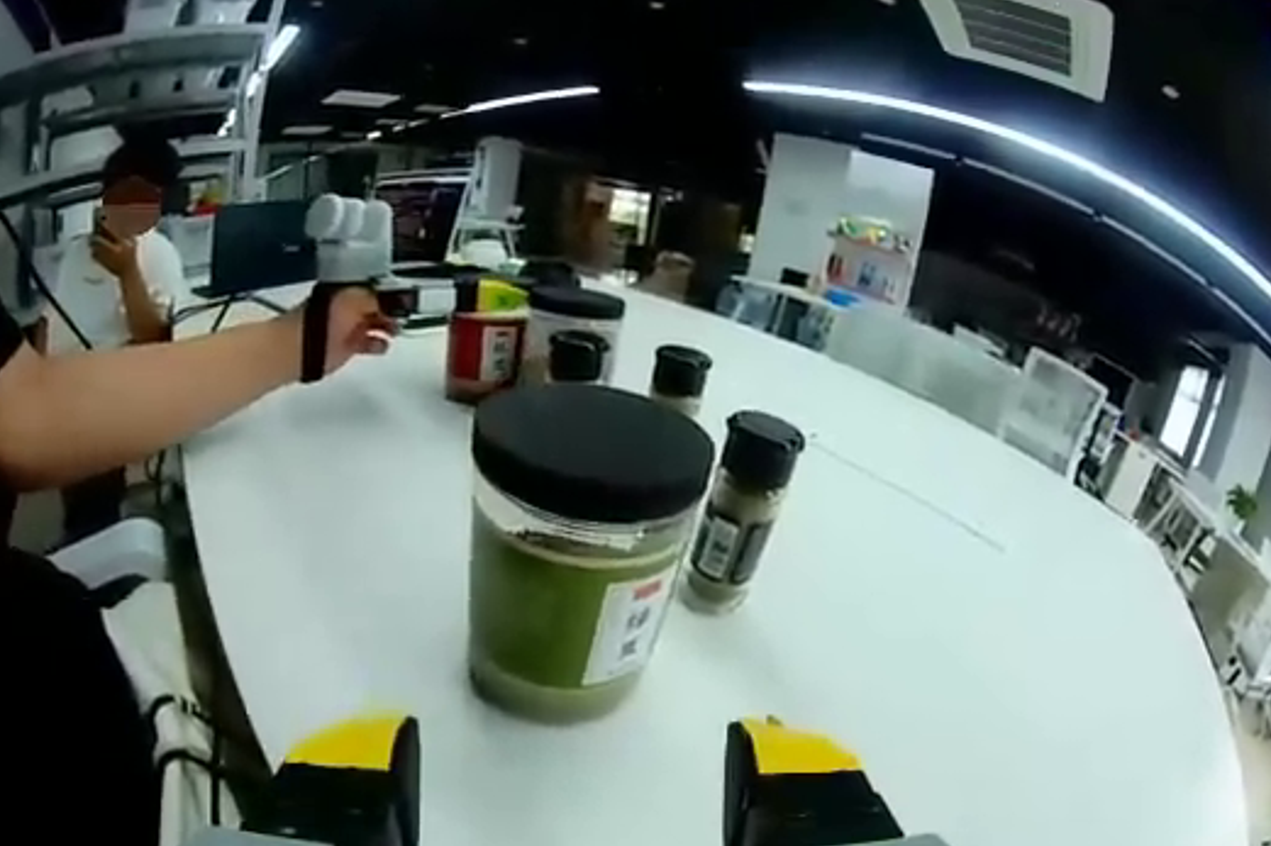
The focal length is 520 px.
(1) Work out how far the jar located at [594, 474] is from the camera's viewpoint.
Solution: 14.7 centimetres
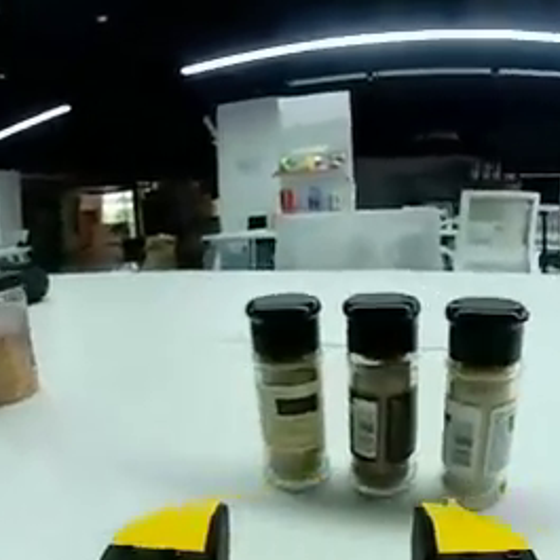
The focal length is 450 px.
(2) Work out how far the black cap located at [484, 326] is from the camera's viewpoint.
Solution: 19.2 centimetres
